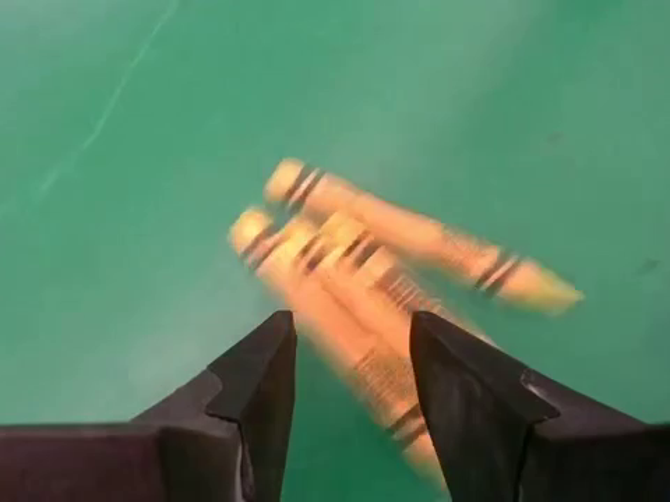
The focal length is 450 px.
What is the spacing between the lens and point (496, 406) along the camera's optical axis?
67mm

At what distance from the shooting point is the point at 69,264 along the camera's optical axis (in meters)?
0.14

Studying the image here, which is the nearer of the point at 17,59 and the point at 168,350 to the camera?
the point at 168,350

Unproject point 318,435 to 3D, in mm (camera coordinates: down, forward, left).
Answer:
(52, 127, 5)

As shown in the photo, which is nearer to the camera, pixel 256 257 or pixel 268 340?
pixel 268 340

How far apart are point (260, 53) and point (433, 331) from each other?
0.13 metres

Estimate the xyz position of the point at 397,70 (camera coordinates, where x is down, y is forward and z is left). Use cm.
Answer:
(-6.7, 17.1, -2.3)

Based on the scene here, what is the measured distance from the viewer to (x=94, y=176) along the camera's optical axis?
147mm

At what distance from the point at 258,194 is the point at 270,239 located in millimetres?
17

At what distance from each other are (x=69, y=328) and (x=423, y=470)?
0.11 metres

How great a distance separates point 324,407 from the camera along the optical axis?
13.0 cm

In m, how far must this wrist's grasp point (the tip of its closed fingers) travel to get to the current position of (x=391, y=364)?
0.03

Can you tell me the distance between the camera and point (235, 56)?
167 mm

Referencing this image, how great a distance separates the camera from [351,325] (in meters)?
0.13

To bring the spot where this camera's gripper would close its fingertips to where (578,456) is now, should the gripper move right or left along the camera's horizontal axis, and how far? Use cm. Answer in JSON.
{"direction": "right", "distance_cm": 2.2}

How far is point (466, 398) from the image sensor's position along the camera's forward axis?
0.08 metres

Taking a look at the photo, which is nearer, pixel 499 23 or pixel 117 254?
pixel 117 254

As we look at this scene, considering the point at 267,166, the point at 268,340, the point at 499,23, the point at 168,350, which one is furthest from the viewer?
the point at 499,23

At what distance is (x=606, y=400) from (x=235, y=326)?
0.371ft

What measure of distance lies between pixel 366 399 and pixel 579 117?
0.425ft

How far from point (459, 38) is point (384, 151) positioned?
6.1 cm

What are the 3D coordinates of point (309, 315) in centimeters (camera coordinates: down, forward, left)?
(1.9, 13.3, 0.8)

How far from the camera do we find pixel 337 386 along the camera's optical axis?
0.433 feet

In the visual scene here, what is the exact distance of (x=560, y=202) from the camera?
158 mm

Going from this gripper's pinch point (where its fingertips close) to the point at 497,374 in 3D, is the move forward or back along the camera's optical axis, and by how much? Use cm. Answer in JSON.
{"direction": "back", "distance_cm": 3.7}

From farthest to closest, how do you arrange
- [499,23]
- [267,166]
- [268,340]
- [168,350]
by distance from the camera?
[499,23], [267,166], [168,350], [268,340]

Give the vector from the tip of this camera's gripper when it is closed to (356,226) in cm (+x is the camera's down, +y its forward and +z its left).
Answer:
(-2.8, 3.3, -0.2)
